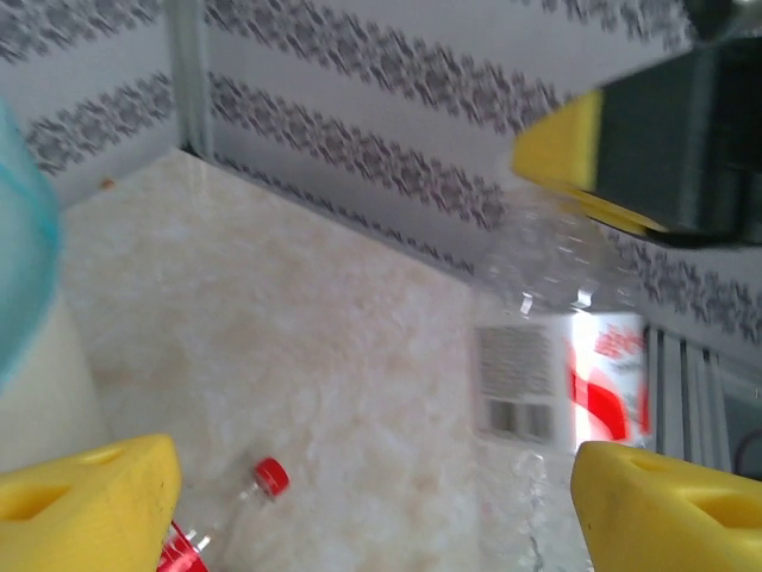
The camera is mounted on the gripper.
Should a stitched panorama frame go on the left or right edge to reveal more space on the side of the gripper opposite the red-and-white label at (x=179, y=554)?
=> Right.
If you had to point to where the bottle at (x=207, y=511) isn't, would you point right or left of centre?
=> Right.
